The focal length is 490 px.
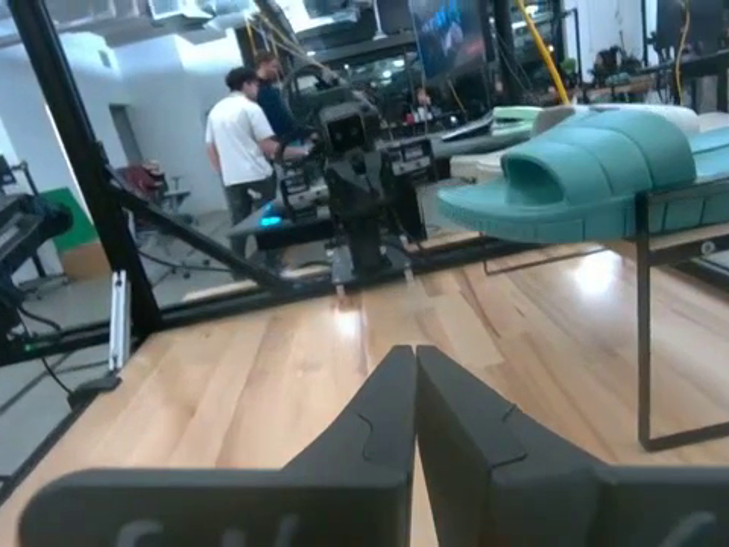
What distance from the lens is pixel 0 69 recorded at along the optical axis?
4866 millimetres

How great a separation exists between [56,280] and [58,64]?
5.46 m

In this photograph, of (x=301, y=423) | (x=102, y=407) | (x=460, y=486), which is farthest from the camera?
(x=102, y=407)

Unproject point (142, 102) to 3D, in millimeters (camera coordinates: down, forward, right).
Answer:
(-1749, 5057, -2275)

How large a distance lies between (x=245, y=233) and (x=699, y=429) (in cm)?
94.9

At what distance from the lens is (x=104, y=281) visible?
484.1cm

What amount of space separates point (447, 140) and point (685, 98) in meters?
4.25

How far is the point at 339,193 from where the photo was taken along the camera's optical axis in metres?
0.58

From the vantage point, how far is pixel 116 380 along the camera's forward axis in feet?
2.06

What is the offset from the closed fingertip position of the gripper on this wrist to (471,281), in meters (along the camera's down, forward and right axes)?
(-0.007, 0.584, 0.139)

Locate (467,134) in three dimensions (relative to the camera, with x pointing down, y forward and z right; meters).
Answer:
(-0.327, 1.155, 0.242)

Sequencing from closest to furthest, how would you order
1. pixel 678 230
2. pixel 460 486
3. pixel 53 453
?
pixel 460 486 → pixel 678 230 → pixel 53 453

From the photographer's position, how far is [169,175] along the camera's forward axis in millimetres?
5196

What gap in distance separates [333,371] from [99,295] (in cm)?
453.6

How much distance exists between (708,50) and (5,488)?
5.39m

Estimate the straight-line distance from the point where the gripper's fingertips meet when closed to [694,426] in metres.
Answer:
0.33

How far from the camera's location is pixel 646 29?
4625 millimetres

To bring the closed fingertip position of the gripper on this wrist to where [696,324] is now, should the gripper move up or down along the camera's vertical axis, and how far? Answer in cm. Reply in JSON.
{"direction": "down", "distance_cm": 3.0}

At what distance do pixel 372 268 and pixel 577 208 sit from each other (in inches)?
19.88

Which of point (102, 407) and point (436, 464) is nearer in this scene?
point (436, 464)

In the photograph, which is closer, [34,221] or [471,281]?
[471,281]

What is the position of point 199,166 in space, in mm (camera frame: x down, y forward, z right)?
(-1152, 5322, -1770)

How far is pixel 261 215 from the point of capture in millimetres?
1195

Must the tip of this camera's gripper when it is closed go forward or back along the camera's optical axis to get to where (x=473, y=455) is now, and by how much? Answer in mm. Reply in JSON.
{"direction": "back", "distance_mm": 44}

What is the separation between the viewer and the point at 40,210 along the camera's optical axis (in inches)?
35.90

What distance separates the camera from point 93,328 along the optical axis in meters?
0.81

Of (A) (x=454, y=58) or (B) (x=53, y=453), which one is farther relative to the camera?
(A) (x=454, y=58)
